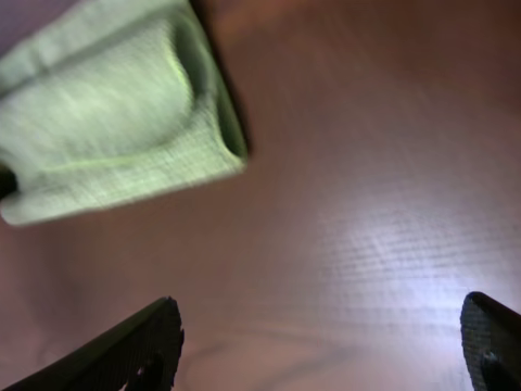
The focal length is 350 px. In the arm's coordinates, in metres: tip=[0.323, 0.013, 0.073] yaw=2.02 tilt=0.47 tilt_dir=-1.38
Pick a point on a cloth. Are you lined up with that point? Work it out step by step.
Cloth: at (103, 96)
Going straight down, the gripper lands at: (394, 218)
Offset right in the image ≈ -0.169 m
Offset up in the image ≈ 0.054 m
Image right, in the arm's axes = (cos(yaw), sin(yaw)) = (cos(2.02), sin(2.02)) = (-0.434, 0.901)
Image up, in the arm's axes = (-sin(yaw), cos(yaw)) = (-0.901, -0.434)
Move = offset right * image right + offset up * image up = -0.169 * (-0.434, 0.901) + 0.054 * (-0.901, -0.434) = (0.025, -0.176) m
New position = tip + move = (0.323, 0.013) + (0.025, -0.176) = (0.348, -0.163) m
Length of the move = sqrt(0.025^2 + (-0.176)^2) = 0.178 m
Lined up (within 0.02 m)? 0.178 >= 0.02, so no
